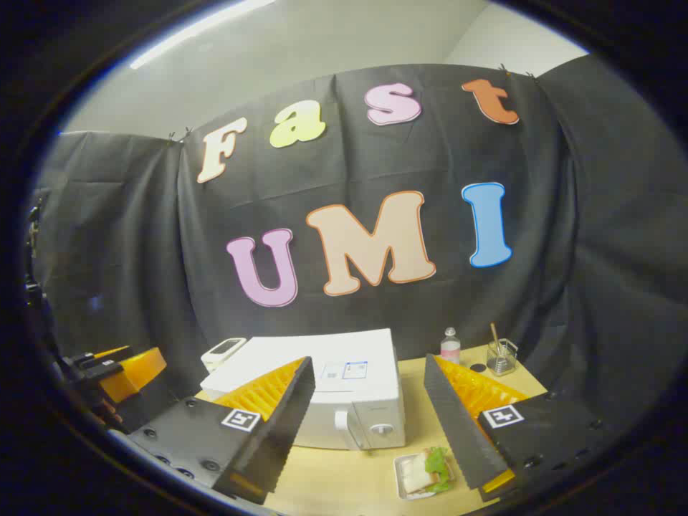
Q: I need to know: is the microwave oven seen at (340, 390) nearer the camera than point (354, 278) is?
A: Yes.
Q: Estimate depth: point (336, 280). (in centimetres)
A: 74.0
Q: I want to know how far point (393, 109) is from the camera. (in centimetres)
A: 62.7
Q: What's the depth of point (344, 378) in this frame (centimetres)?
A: 38.8
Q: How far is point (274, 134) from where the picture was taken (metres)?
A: 0.721
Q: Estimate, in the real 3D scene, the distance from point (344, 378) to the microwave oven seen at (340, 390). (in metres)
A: 0.041
